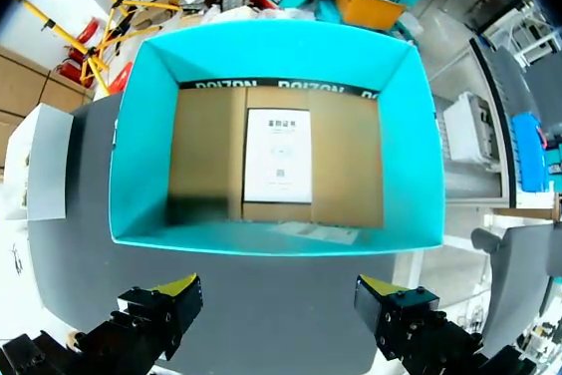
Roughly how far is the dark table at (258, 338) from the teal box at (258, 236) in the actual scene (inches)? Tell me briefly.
About 10 inches, straight-line.
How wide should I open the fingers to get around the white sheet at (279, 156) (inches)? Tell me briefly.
Probably around 4 inches.
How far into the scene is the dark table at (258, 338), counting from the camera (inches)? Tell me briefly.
Looks like 14 inches.
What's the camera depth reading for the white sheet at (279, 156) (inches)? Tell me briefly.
The camera is 14 inches from the white sheet at (279, 156).
